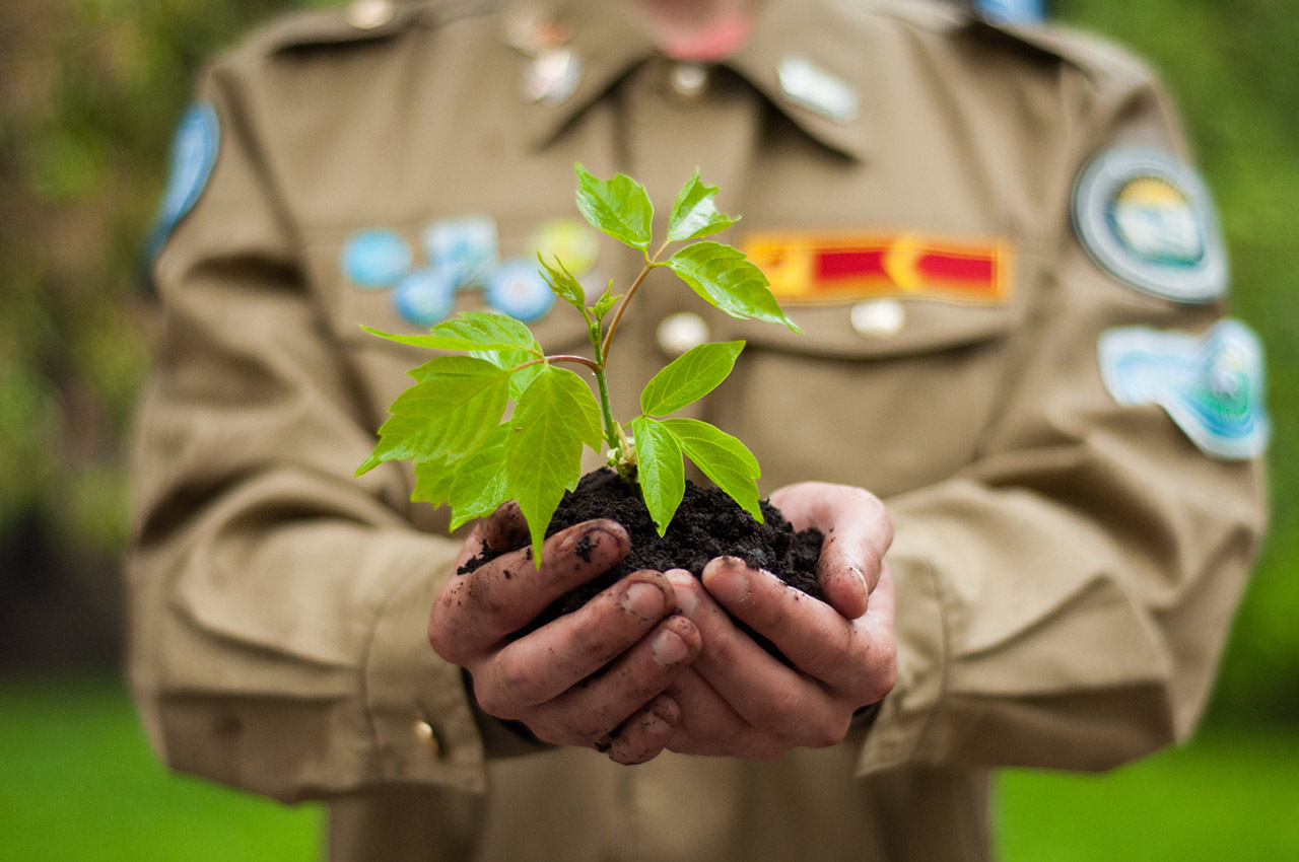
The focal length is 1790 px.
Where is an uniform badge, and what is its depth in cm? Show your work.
Location: (878, 268)
Edge pixels: (748, 258), (1008, 273)
Size in pixels = √((1008 − 748)² + (273 − 258)²) = 260 px
Physical size ≈ 10.7 cm
Depth = focal length × physical size / size in pixels = 1790 × 10.7 / 260 = 73.7 cm
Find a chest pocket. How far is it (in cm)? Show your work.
Location: (869, 388)
Edge pixels: (715, 420), (1005, 362)
Size in pixels = √((1005 − 715)² + (420 − 362)²) = 296 px
Physical size ≈ 12.0 cm
Depth = focal length × physical size / size in pixels = 1790 × 12.0 / 296 = 72.6 cm
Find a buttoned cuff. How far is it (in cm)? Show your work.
Location: (421, 686)
Edge pixels: (413, 543), (431, 782)
Size in pixels = √((431 − 413)² + (782 − 543)²) = 240 px
Physical size ≈ 8.6 cm
Depth = focal length × physical size / size in pixels = 1790 × 8.6 / 240 = 64.1 cm
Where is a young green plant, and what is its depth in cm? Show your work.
Location: (562, 399)
Edge pixels: (356, 473), (757, 270)
Size in pixels = √((757 − 356)² + (473 − 270)²) = 449 px
Physical size ≈ 13.8 cm
Depth = focal length × physical size / size in pixels = 1790 × 13.8 / 449 = 55.0 cm
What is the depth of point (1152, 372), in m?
0.739
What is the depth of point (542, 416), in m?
0.543
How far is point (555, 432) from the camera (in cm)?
54.3
